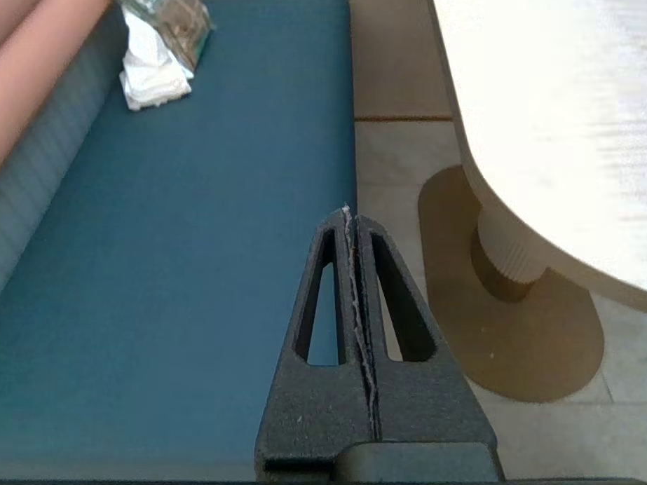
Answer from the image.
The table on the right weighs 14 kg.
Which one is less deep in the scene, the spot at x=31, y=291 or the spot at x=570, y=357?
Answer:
the spot at x=31, y=291
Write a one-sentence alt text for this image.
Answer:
A black robot gripper hovers over a blue padded bench beside a pale table with a rounded corner.
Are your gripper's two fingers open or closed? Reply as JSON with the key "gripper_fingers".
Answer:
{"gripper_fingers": "closed"}
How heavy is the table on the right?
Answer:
14 kg
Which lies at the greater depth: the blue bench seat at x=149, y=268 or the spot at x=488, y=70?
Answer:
the blue bench seat at x=149, y=268
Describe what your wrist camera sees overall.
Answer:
A black gripper points forward over a long blue padded seat, with some white crumpled material and a clear packet lying at its far end. To the right is a pale table with a rounded corner, standing on a ribbed pedestal with a flat brown base. Light floor tiles show beneath the table.
